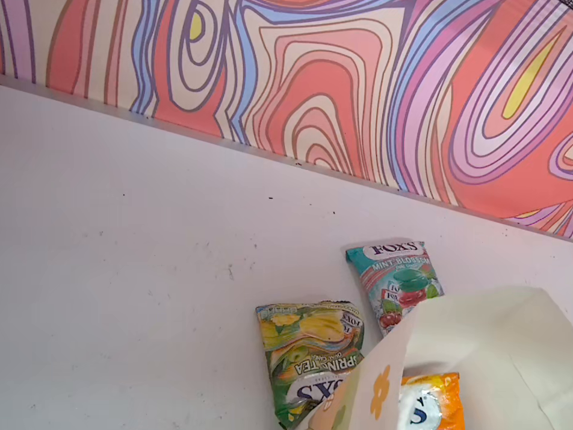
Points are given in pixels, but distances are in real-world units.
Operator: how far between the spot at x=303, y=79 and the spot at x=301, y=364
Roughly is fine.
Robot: about 38 cm
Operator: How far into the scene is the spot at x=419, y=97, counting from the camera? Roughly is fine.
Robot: about 63 cm
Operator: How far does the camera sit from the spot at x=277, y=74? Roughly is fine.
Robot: about 61 cm
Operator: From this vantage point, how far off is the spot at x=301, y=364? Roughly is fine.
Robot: about 41 cm
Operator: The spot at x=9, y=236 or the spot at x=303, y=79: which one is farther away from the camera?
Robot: the spot at x=303, y=79
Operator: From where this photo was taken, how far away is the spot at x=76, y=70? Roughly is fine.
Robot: about 62 cm
